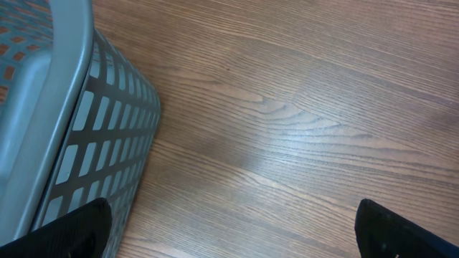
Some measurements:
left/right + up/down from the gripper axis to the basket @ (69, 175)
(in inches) It's 4.5 inches to the left and 1.1 inches down.
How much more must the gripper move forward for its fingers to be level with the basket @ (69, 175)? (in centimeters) About 6.1 centimeters along the axis.
